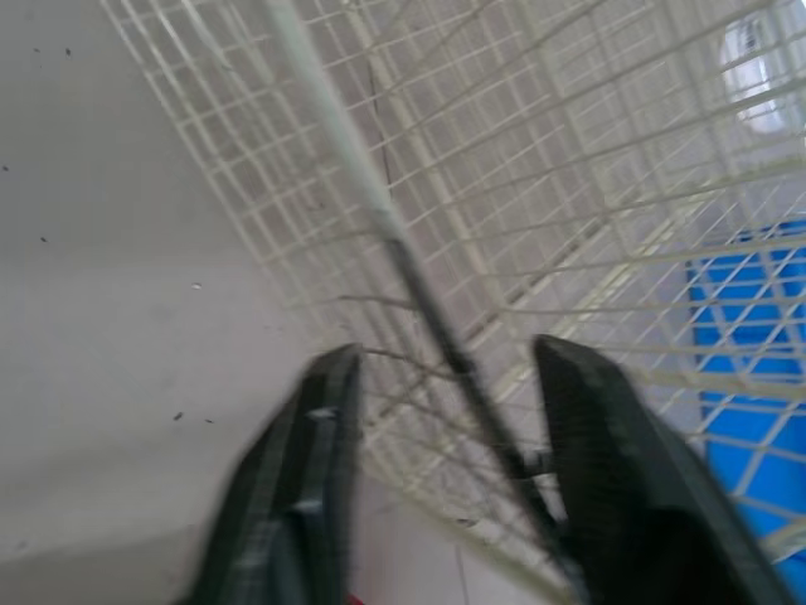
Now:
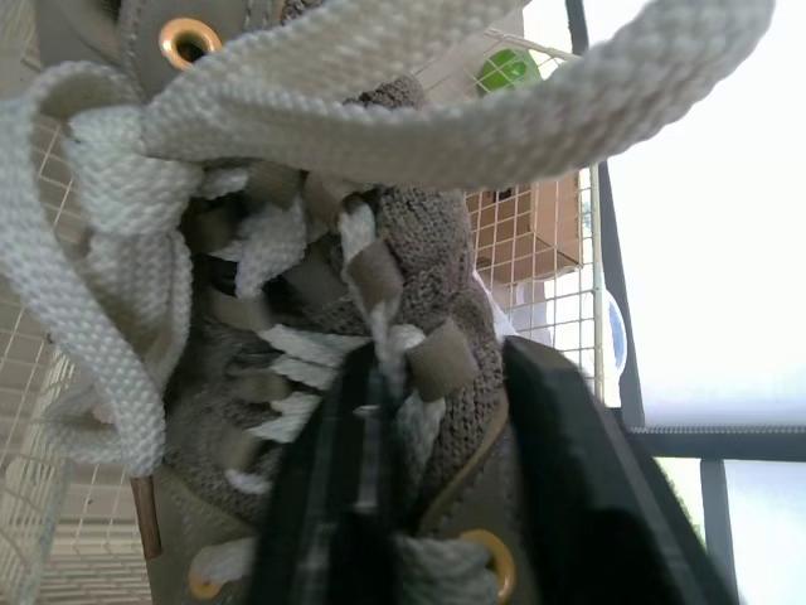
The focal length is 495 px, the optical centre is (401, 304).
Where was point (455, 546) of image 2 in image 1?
out of view
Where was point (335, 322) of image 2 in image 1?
out of view
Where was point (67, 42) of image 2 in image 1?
out of view
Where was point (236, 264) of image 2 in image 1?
out of view
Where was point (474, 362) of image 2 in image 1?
moved
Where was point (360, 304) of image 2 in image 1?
moved
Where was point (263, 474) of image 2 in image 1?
moved
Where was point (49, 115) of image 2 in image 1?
moved
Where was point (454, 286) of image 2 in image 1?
moved
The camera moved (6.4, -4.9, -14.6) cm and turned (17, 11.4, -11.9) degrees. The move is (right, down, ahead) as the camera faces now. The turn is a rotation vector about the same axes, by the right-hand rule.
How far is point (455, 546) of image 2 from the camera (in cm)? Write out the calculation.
In image 1: out of view, so can't triangulate
Depth ≈ 7.1 cm
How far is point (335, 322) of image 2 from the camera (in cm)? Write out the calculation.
In image 1: out of view, so can't triangulate
Depth ≈ 9.0 cm
